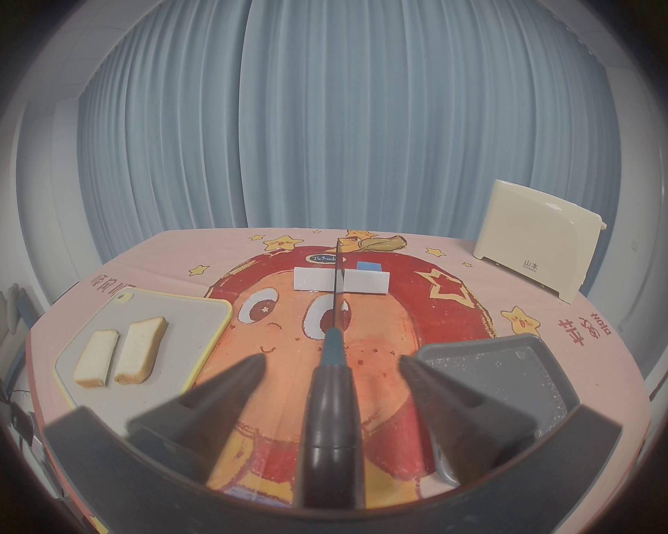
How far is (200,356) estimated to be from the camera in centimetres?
12.8

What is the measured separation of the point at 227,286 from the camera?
0.226 m

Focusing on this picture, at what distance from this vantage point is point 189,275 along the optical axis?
0.249 metres

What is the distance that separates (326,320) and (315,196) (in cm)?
82.9

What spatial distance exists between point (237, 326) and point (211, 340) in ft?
0.099

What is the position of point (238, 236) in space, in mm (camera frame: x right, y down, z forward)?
(-228, -73, 400)

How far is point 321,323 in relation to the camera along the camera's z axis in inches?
6.92

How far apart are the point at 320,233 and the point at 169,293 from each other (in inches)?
12.42

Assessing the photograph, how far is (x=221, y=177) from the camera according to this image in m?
0.836

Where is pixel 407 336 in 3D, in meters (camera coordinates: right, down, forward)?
(0.070, 0.066, 0.159)

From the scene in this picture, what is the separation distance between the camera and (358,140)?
72.5 centimetres

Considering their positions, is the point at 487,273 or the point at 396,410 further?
the point at 487,273

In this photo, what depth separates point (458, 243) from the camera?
1.241ft

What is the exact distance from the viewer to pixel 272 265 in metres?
0.278

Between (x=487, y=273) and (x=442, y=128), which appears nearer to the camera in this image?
(x=487, y=273)

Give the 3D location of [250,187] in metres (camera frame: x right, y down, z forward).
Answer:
(-0.433, -0.413, 0.844)

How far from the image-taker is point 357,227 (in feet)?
3.021

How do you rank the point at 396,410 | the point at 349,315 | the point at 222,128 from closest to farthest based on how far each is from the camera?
the point at 396,410 → the point at 349,315 → the point at 222,128

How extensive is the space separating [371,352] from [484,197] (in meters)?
1.070

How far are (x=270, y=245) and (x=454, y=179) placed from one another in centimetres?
91.2

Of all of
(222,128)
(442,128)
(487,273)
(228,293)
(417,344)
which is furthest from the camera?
(222,128)

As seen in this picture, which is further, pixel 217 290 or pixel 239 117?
pixel 239 117

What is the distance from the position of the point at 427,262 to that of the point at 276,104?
0.953 m
